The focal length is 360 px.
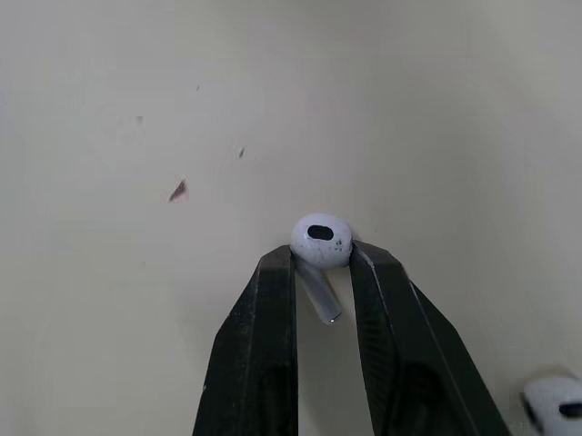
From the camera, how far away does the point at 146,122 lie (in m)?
0.115

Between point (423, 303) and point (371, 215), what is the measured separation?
3.9cm

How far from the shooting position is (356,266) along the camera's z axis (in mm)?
90

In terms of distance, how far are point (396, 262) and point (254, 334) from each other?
3.6cm

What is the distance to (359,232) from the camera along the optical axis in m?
0.105

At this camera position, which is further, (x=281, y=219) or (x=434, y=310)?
(x=281, y=219)

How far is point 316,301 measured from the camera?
0.096m

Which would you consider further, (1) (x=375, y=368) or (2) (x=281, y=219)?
(2) (x=281, y=219)

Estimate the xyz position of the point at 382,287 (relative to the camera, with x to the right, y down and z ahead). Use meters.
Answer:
(0.019, 0.014, 0.073)

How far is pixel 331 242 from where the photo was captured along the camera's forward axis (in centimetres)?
9.1

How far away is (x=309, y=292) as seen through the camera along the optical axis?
3.76 inches

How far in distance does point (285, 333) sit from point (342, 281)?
3.4cm

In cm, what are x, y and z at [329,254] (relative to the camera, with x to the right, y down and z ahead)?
(1.0, 1.0, 9.2)

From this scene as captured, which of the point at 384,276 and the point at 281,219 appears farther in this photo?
the point at 281,219

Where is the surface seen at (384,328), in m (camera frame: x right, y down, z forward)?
(0.018, 0.021, 0.068)

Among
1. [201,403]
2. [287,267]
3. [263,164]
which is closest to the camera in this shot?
[201,403]

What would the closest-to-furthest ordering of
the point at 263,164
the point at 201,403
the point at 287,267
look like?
the point at 201,403 → the point at 287,267 → the point at 263,164

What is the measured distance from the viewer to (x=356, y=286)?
0.088m

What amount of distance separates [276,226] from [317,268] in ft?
0.065

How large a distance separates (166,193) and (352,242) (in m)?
0.059

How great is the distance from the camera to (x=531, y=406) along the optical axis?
0.293 ft

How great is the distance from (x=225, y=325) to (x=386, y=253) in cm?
4.1

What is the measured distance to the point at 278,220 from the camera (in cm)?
10.7
